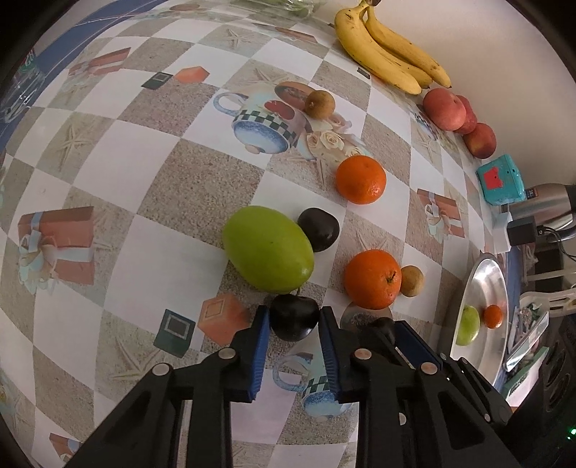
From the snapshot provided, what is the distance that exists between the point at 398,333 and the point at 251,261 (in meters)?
0.122

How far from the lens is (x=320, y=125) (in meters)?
0.165

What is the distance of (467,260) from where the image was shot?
220mm

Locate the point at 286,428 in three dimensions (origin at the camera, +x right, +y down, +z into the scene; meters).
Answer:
(-0.004, 0.122, 0.119)

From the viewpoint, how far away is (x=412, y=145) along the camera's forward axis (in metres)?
0.207

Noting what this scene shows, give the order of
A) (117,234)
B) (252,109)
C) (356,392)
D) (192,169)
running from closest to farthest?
(356,392) → (117,234) → (192,169) → (252,109)

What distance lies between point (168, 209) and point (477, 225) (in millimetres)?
379

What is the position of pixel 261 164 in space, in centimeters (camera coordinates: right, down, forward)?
(-2.0, -6.1, 14.2)

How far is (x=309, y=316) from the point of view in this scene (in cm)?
11.6

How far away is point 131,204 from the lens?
0.108m

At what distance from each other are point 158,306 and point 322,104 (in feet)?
0.603

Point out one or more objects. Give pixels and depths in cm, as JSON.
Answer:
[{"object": "large green oval fruit", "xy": [268, 248], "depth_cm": 10.1}]

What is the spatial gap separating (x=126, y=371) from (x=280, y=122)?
205mm

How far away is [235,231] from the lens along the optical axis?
4.06 inches

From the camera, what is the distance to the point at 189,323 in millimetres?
112

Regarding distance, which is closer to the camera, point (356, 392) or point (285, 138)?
point (356, 392)

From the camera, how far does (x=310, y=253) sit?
0.112 metres

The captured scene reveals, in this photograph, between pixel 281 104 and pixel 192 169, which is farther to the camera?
pixel 281 104
